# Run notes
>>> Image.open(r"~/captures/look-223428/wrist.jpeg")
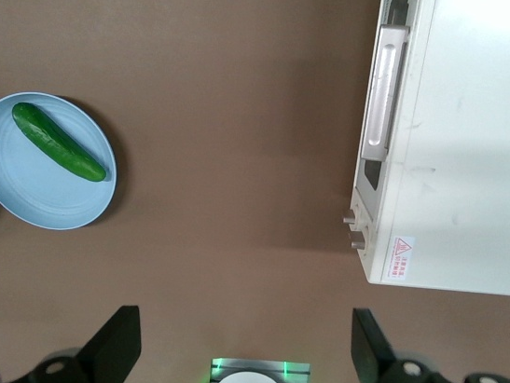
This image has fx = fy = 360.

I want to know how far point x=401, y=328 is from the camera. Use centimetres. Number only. 66.4
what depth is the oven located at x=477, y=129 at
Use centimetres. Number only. 33.6
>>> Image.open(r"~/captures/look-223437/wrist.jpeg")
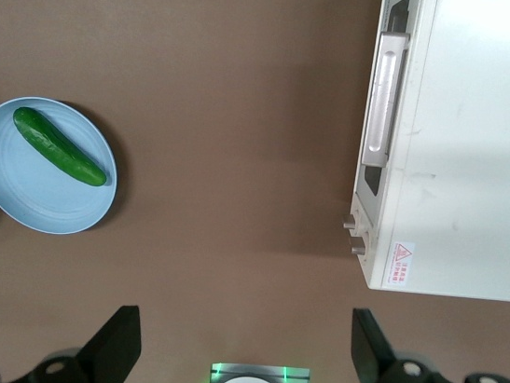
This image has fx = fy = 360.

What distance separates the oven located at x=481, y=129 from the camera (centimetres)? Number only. 33.5
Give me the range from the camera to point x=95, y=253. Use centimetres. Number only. 65.8
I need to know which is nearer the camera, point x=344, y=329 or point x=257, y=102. point x=257, y=102
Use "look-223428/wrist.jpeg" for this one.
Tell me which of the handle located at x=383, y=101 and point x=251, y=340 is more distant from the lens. point x=251, y=340
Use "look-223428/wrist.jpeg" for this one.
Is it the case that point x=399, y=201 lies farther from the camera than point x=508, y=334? no
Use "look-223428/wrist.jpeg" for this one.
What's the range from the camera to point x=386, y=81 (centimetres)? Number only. 34.4
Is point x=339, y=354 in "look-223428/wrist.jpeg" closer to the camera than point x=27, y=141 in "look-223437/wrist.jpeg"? no
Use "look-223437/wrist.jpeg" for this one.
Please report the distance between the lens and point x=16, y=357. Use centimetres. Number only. 75.0
